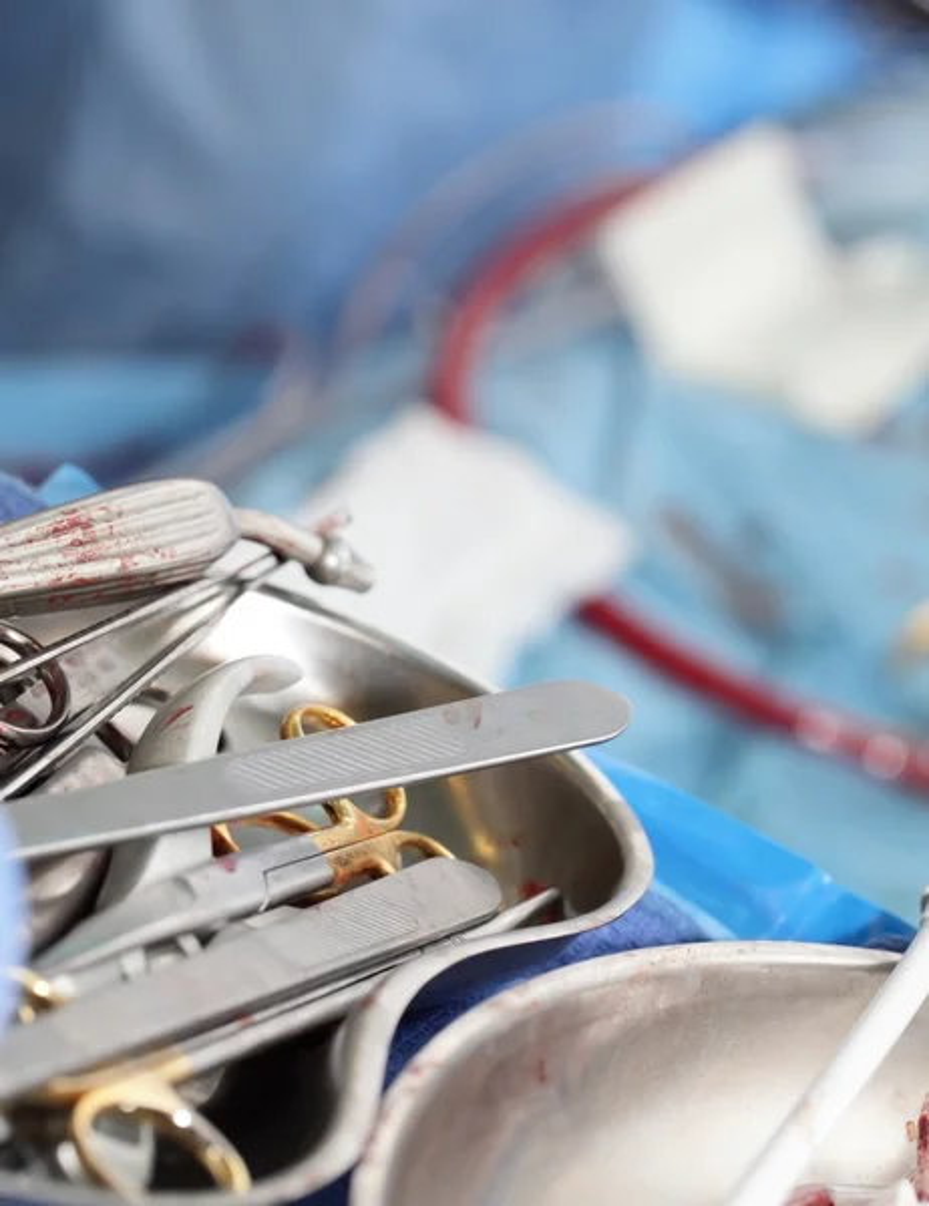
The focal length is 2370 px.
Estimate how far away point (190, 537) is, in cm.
59.5
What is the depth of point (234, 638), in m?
0.64
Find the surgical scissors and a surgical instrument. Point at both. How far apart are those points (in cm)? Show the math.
Surgical scissors: pixel (232, 891), depth ≈ 51.9 cm
Surgical instrument: pixel (230, 1048), depth ≈ 49.0 cm
Gap across the image ≈ 2.9 cm
Depth gap = 51.9 - 49.0 = 2.9 cm
Straight-line distance = √(gap across the image² + depth gap²) = √(2.9² + 2.9²) = 4.1 cm
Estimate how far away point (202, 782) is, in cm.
52.5
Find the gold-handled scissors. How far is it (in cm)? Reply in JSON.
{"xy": [147, 1108], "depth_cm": 47.3}
